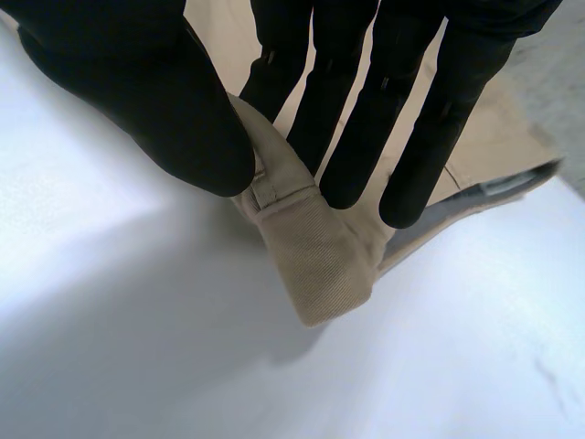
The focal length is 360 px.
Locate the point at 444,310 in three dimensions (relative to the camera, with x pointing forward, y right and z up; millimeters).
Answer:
(220, 95, -58)

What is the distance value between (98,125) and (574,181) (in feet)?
1.959

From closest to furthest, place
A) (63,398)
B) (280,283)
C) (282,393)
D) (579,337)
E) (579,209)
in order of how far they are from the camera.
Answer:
(63,398)
(282,393)
(280,283)
(579,337)
(579,209)

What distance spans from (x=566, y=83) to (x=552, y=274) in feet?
1.011

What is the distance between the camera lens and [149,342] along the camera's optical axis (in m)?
0.132

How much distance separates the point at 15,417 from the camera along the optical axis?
104 millimetres

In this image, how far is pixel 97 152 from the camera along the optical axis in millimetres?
167

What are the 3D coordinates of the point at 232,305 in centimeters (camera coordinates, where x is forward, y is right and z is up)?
(15.7, -2.5, -3.8)

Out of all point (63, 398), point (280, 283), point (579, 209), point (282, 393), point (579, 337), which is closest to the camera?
point (63, 398)

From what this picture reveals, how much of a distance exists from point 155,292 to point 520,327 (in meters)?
0.241

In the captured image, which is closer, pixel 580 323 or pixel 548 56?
pixel 580 323

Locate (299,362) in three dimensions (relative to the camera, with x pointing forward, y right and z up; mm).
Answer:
(156, 4, -63)

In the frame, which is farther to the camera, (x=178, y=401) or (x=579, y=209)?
(x=579, y=209)

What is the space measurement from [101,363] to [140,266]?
3.9 cm

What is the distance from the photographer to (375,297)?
0.651 ft

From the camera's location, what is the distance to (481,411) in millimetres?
187

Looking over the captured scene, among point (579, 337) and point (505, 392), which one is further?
point (579, 337)

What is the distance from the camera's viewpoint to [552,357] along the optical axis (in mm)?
244

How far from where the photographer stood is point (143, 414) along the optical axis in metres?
0.118

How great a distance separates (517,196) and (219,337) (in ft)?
1.185

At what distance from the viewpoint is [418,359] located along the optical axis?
0.615 ft

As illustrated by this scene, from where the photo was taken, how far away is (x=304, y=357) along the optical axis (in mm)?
158
